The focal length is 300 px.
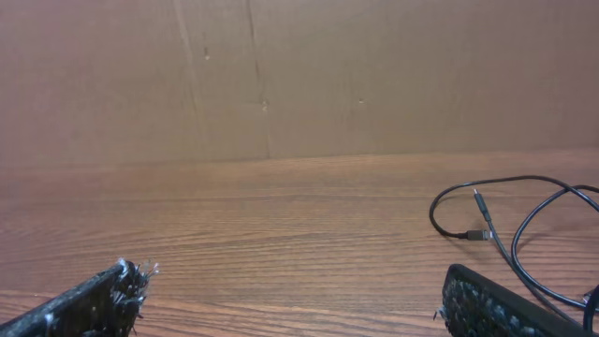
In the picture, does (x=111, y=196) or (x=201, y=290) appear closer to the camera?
(x=201, y=290)

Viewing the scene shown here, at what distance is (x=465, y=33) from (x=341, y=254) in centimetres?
42.7

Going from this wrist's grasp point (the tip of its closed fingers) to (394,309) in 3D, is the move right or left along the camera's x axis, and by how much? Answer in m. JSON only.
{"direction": "right", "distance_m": 0.095}

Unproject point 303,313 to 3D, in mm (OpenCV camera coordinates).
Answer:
(7, 145, 300)

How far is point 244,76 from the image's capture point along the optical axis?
59.9 cm

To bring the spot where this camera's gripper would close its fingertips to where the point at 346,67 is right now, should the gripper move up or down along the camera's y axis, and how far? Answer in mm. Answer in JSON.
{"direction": "up", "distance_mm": 219}

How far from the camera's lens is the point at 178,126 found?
66.8 cm

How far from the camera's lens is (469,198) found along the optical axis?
444 mm

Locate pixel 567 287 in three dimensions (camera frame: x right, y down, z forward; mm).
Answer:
(262, 117, 292)

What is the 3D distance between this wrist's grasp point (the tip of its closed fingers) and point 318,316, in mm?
229

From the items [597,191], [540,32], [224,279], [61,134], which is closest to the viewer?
[224,279]

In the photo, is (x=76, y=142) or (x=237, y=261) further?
(x=76, y=142)

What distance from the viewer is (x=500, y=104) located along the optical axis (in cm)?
54.6

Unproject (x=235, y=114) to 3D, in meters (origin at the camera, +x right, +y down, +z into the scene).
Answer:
(-0.128, -0.110, 0.635)

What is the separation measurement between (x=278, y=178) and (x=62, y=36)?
21.24 inches

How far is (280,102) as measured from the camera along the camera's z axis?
60.9 centimetres

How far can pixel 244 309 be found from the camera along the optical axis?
31.2cm

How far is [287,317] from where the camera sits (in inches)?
11.69

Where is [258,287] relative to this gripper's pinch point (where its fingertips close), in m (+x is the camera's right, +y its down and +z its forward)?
(-0.042, 0.099, 0.241)

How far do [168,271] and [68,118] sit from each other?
55.4 centimetres

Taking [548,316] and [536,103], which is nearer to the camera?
[548,316]

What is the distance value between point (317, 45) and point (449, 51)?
23.0 cm

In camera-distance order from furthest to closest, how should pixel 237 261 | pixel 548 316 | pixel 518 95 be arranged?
pixel 518 95
pixel 237 261
pixel 548 316

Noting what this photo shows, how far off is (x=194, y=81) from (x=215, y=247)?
0.368 meters

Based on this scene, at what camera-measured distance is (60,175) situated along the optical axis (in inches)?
28.12

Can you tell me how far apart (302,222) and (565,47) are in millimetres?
516

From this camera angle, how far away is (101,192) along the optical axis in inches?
23.74
